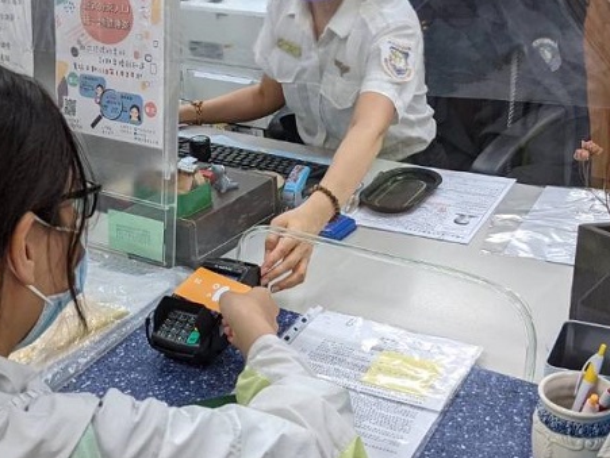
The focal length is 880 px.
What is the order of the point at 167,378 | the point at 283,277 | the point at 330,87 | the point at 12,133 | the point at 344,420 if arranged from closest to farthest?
the point at 12,133, the point at 344,420, the point at 167,378, the point at 283,277, the point at 330,87

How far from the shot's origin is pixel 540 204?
65.1 inches

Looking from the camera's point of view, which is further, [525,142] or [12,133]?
[525,142]

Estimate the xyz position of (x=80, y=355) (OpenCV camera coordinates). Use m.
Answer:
(-0.29, 0.16, 1.12)

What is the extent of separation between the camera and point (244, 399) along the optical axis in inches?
35.6

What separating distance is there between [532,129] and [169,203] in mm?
1192

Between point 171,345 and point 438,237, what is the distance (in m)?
0.60

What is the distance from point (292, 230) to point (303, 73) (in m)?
0.90

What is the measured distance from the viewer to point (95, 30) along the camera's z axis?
1273 mm

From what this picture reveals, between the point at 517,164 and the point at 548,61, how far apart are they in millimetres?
312

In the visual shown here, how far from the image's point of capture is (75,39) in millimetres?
1300

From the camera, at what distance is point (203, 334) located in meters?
1.08

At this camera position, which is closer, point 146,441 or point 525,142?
point 146,441

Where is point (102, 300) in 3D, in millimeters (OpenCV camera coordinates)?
(-291, 102, 1259)

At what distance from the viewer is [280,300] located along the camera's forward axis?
50.9 inches

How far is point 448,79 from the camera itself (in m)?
2.35

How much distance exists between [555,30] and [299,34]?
24.6 inches

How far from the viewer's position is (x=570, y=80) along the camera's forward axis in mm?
2210

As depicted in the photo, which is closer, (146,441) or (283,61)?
(146,441)

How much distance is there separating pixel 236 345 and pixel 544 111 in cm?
143

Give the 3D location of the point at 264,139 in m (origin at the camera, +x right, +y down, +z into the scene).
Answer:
(-0.09, -0.21, 2.03)

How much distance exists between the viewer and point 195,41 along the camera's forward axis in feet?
7.69

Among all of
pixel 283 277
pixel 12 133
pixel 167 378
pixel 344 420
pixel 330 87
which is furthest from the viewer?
pixel 330 87
